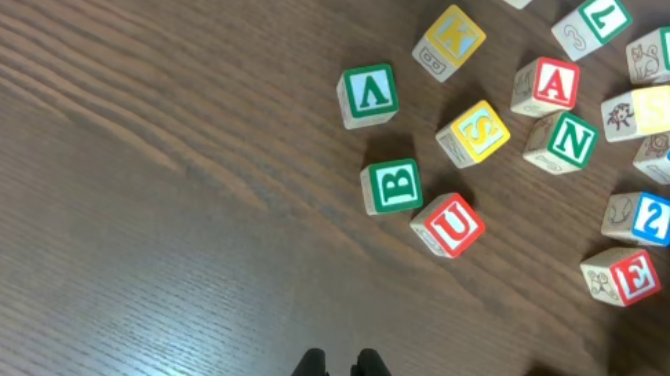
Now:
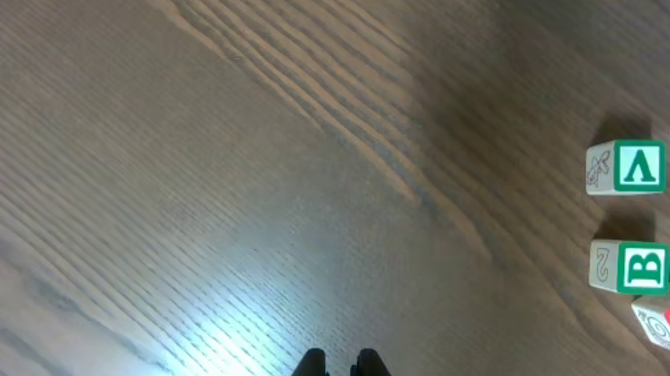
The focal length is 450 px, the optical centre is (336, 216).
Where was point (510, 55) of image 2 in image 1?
[244, 11]
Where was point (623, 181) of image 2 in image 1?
[360, 107]
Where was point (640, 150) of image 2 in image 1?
[369, 76]
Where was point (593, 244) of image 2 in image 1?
[361, 175]
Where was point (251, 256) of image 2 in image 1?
[18, 264]
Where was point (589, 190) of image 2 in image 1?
[346, 125]
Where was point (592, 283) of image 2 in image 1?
[368, 212]
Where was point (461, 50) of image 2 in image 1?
[194, 14]
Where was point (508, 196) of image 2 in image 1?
[271, 146]
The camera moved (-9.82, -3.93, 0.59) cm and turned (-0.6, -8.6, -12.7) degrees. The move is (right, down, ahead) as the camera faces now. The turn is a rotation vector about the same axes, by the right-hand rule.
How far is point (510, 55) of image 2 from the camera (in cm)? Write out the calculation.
Same point in image 1: (244, 11)
Lens distortion: small
With the camera's turn undone = (244, 11) rotated by (0.6, 8.6, 12.7) degrees = (359, 0)
Parallax in x = 359 - 510 = -151 px
Pixels from centre = 359 - 336 = 23 px
Depth = (focal length * move right - pixels from centre * move ahead) / parallax = (450 * (-9.82) - 23 * 0.59) / (-151) = (-4419 - 13.57) / (-151) = -4432.57 / (-151) = 29.4 cm
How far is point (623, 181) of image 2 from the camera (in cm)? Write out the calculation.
Same point in image 1: (360, 107)
Lens distortion: small
With the camera's turn undone = (360, 107) rotated by (0.6, 8.6, 12.7) degrees = (453, 115)
Parallax in x = 453 - 623 = -170 px
Pixels from centre = 453 - 336 = 117 px
Depth = (focal length * move right - pixels from centre * move ahead) / parallax = (450 * (-9.82) - 117 * 0.59) / (-170) = (-4419 - 69.03) / (-170) = -4488.03 / (-170) = 26.4 cm
